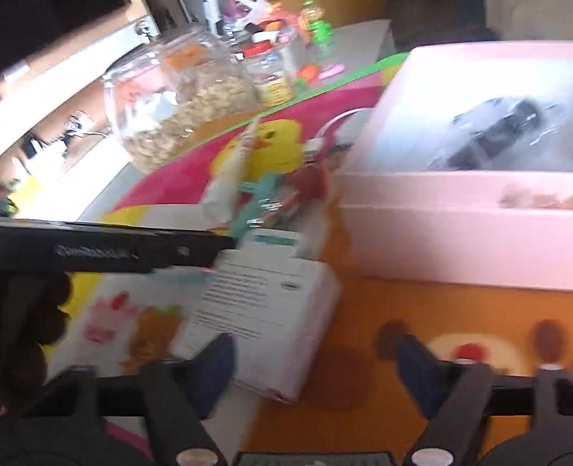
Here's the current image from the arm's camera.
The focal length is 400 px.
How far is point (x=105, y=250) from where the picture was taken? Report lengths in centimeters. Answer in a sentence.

The estimated depth of point (x=105, y=250) from the camera is 16.9 cm.

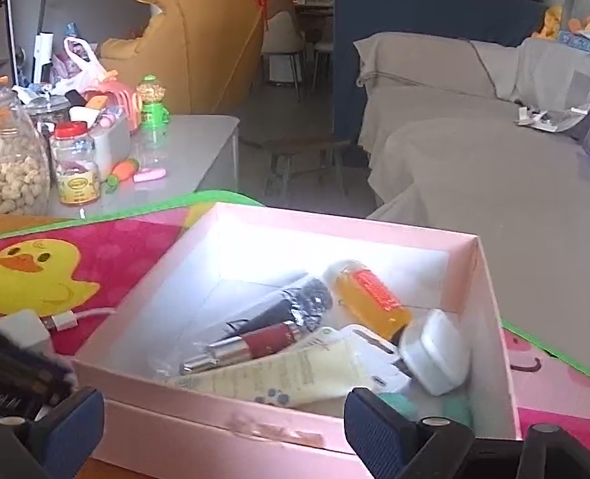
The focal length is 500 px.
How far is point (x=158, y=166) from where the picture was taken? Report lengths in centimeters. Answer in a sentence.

The estimated depth of point (x=158, y=166) from the camera is 105.2 cm.

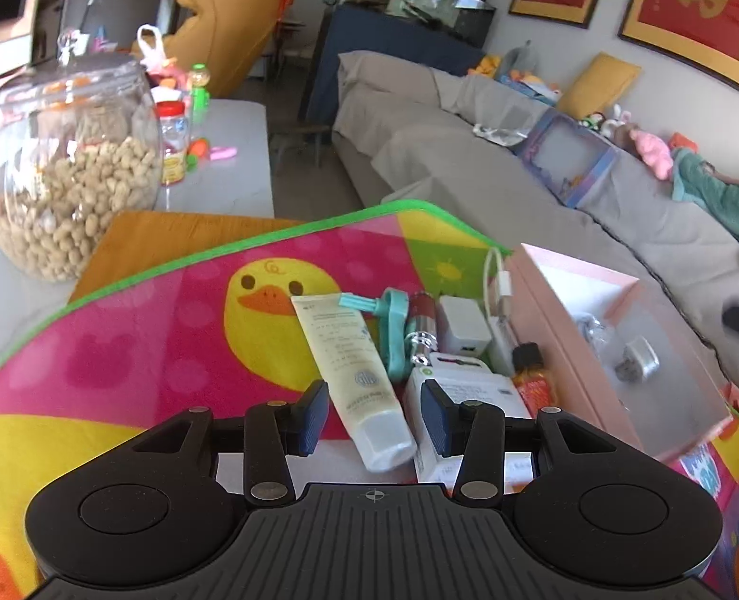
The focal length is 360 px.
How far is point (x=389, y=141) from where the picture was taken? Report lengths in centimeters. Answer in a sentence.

The estimated depth of point (x=389, y=141) from the camera is 110.1 cm.

